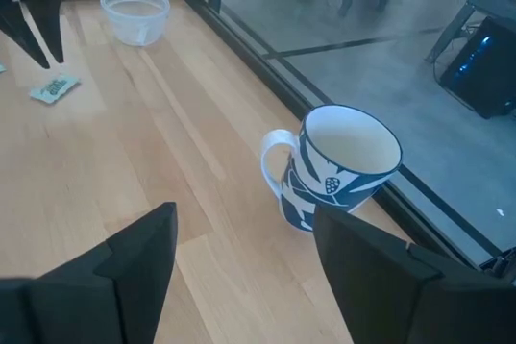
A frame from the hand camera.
(1) The blue-and-white mug: how wide?
Solution: 11.8cm
(2) Range to the blue-and-white mug?
Solution: 30.5cm
